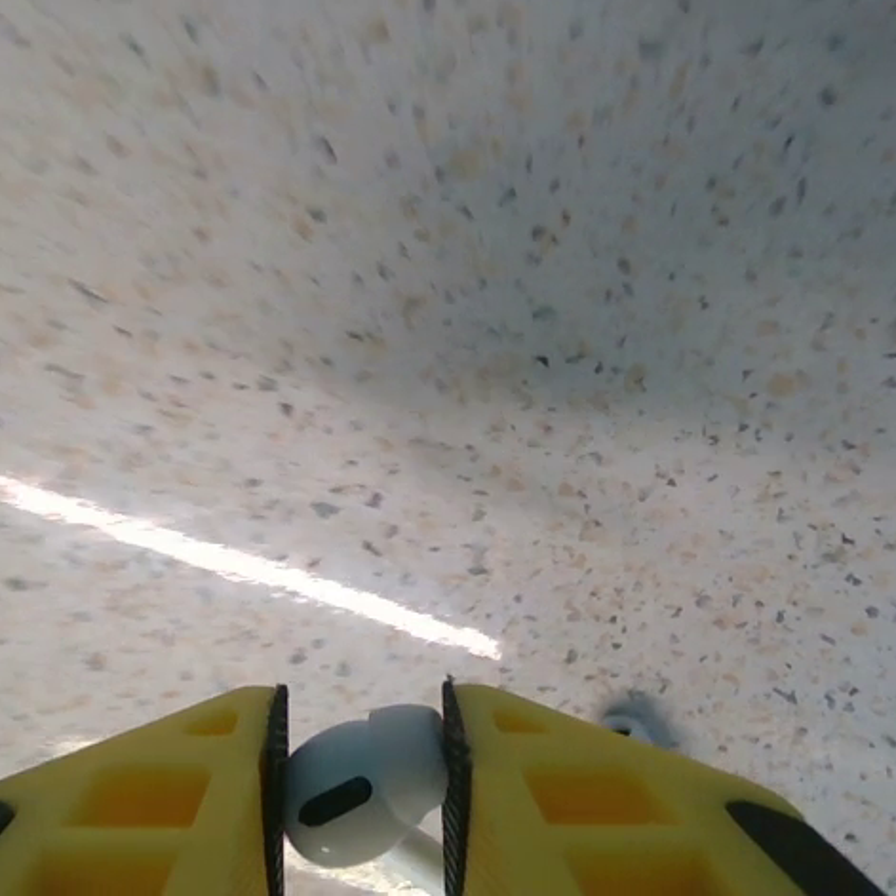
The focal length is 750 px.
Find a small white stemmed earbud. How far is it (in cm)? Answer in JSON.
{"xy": [364, 780], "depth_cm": 8.1}
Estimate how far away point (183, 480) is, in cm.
14.7
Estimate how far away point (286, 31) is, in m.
0.12
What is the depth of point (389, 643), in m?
0.15
